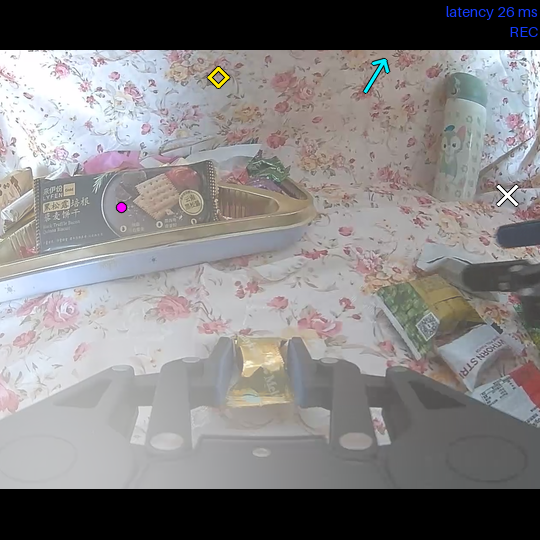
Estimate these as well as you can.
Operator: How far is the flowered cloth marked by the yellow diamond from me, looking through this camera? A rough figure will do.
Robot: Roughly 305 millimeters
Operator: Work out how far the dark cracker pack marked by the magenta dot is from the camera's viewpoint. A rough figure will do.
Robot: Roughly 198 millimeters
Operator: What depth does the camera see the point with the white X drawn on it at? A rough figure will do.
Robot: Roughly 368 millimeters
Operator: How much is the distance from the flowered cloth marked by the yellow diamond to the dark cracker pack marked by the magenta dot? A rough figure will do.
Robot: Roughly 205 millimeters
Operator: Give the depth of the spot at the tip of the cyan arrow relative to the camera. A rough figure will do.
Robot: Roughly 314 millimeters
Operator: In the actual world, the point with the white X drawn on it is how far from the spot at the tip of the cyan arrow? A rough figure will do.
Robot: Roughly 262 millimeters
